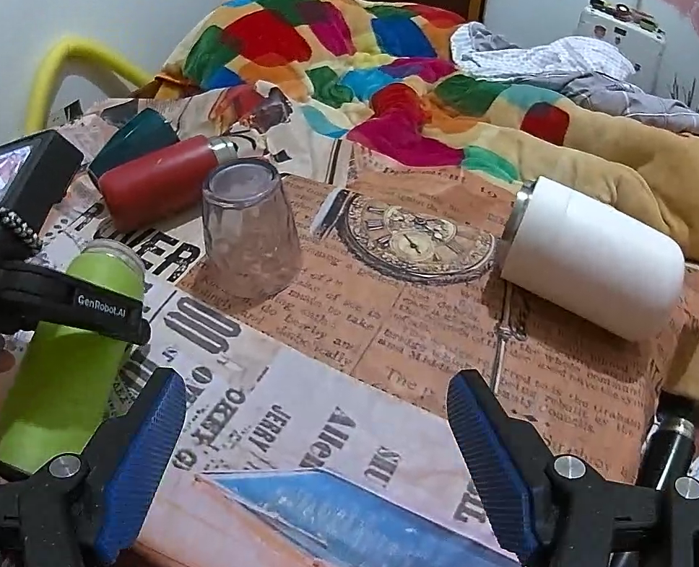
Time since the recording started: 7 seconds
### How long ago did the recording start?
7 seconds ago

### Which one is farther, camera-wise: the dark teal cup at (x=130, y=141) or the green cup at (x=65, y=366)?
dark teal cup

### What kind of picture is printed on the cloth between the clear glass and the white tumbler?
A picture of an ornate clock face is printed on the cloth between them.

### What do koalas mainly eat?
Koalas mainly eat eucalyptus leaves.

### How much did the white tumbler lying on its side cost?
Can't tell from the photo.

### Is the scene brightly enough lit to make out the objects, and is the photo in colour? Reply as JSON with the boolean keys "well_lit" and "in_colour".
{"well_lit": true, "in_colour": true}

